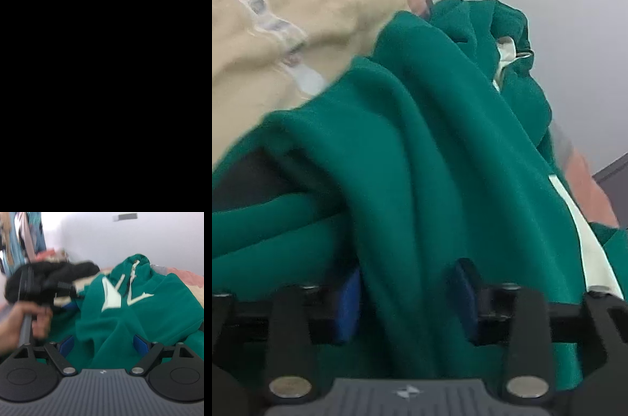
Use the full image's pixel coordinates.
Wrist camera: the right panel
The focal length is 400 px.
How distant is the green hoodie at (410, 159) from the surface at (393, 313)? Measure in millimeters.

Somewhere around 62 mm.

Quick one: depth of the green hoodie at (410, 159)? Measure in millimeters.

The depth is 162 mm.

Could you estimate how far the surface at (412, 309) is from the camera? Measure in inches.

Roughly 5.5 in from the viewpoint.

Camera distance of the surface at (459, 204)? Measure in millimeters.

157 mm from the camera.

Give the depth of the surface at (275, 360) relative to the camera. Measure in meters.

I'd estimate 0.070 m.

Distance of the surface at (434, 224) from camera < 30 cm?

Yep.

